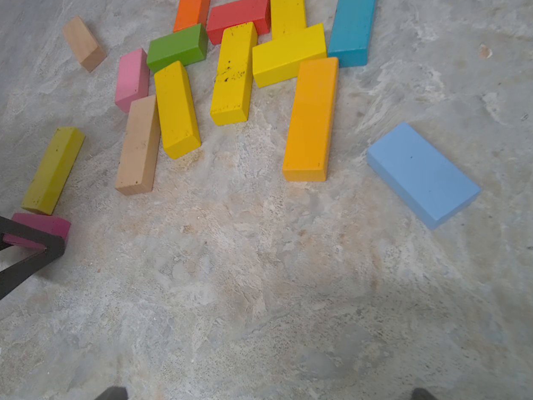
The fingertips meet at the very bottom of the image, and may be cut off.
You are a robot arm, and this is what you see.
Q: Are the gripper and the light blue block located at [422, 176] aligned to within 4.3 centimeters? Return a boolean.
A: false
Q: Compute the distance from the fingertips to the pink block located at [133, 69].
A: Distance is 32.8 centimeters.
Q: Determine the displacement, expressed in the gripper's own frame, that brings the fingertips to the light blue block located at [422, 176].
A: It's 9.2 centimeters to the right, 4.2 centimeters up and 10.4 centimeters forward.
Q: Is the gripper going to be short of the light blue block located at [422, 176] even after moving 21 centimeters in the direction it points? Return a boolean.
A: false
